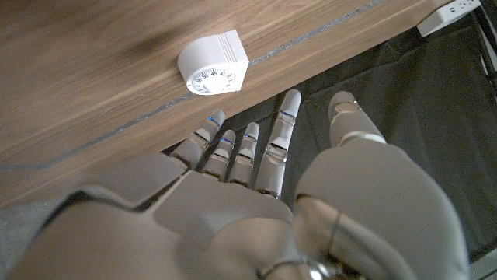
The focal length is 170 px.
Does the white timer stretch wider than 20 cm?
No
